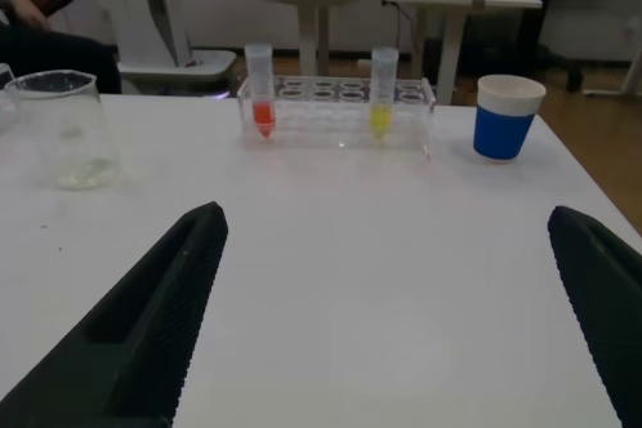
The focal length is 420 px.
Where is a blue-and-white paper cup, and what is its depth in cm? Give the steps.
Location: (509, 94)
Edges: (506, 161), (513, 76)
Span in pixels = sqrt((513 - 506)**2 + (161 - 76)**2) = 85 px
Actual span ~ 10.6 cm
Depth = focal length * actual span / span in pixels = 420 * 10.6 / 85 = 52.4 cm
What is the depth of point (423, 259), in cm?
38.9
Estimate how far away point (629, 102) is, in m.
2.75
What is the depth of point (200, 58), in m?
2.25
